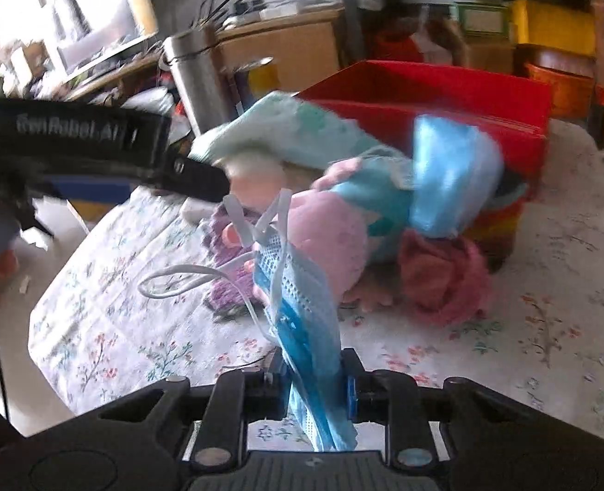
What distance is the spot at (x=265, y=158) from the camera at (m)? roughly 0.270 m
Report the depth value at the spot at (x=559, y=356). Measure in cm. roughly 16.7 cm
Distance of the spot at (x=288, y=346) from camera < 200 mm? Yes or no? yes
